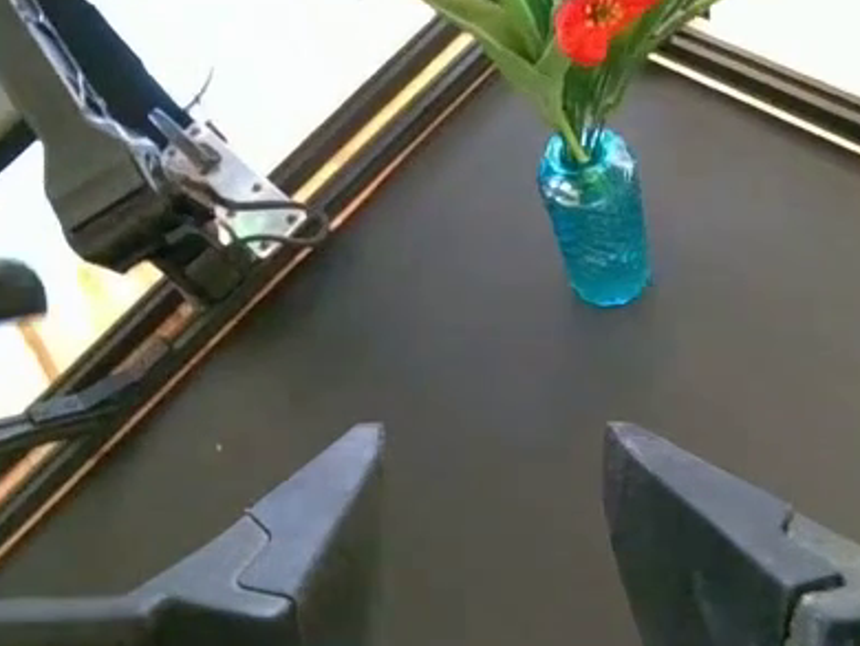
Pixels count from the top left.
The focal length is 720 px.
<question>the blue vase, width
(in metres) Digits only.</question>
<answer>0.052</answer>
